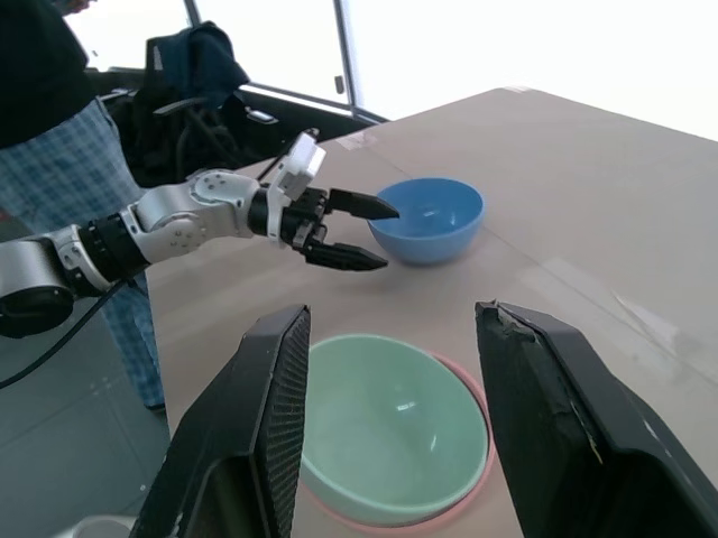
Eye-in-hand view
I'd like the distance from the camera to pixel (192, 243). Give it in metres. About 0.42 metres.
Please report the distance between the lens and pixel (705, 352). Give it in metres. Maybe 0.36 metres.
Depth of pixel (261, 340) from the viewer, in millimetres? I'd estimate 78 millimetres.
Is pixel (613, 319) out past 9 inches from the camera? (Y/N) Y
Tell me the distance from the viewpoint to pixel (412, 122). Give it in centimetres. Maybe 84 centimetres.
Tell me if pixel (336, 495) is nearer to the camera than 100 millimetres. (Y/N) N
